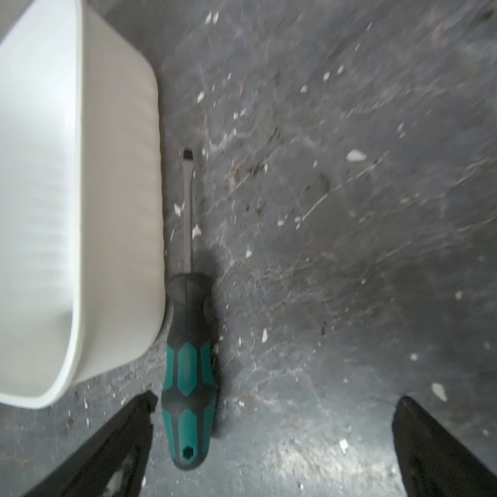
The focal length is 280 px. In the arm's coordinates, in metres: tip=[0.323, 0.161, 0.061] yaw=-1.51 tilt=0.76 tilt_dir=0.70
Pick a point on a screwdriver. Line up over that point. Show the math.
Screwdriver: at (189, 385)
Where the gripper would land: (333, 369)
Offset right in the image: about -0.073 m
Offset up in the image: about -0.012 m
Image right, in the arm's axes = (cos(yaw), sin(yaw)) = (cos(-1.51), sin(-1.51)) = (0.061, -0.998)
Image up, in the arm's axes = (-sin(yaw), cos(yaw)) = (0.998, 0.061)
Move = offset right * image right + offset up * image up = -0.073 * (0.061, -0.998) + (-0.012) * (0.998, 0.061) = (-0.016, 0.072) m
Target = tip + move = (0.323, 0.161) + (-0.016, 0.072) = (0.307, 0.233) m
Length of the move = sqrt((-0.016)^2 + 0.072^2) = 0.074 m
Lined up to begin with (within 0.02 m)? 0.074 >= 0.02, so no
